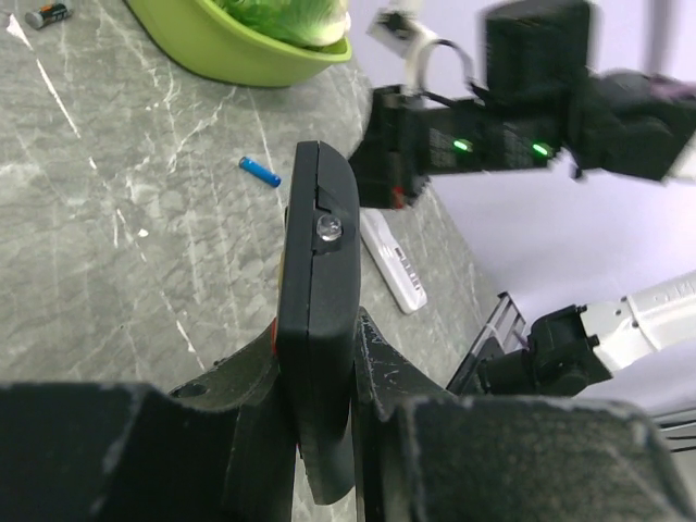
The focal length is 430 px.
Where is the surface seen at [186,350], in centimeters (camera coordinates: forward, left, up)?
(27.1, 10.2, -5.6)

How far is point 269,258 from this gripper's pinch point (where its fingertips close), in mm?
228

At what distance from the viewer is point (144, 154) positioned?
31.8 cm

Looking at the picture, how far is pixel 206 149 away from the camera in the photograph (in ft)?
1.219

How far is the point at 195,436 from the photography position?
32mm

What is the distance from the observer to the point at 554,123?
30.7 centimetres

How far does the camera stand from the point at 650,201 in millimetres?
659

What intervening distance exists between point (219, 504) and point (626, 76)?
0.394m

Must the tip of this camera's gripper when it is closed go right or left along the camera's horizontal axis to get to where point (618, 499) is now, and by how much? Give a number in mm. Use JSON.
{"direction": "right", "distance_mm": 26}

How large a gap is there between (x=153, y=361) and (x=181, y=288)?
0.055 m

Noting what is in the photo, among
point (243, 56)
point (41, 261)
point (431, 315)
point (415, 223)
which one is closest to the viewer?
point (41, 261)

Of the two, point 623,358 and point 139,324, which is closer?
point 139,324

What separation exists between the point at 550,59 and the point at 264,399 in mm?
300

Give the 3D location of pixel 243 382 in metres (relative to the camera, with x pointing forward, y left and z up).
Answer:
(0.081, 0.020, -0.023)

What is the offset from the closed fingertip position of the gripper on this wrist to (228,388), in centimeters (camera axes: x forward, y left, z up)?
(-7.2, 1.6, -0.5)

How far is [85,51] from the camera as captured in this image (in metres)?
0.321

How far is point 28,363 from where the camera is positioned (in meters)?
0.206

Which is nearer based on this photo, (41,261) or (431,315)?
(41,261)

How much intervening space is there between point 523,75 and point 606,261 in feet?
1.779

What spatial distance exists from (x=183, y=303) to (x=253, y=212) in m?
0.123

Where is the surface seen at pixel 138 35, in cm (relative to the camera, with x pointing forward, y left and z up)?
(37.4, 18.5, 20.3)

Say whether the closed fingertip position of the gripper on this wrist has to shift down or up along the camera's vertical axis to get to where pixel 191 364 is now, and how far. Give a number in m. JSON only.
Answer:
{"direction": "down", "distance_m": 0.047}

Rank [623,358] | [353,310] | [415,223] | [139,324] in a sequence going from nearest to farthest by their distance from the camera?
[353,310] → [139,324] → [623,358] → [415,223]

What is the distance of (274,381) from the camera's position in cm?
8.3

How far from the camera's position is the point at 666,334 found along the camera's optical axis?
42.5cm

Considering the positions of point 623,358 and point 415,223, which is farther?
point 415,223

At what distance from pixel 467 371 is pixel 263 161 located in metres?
0.354
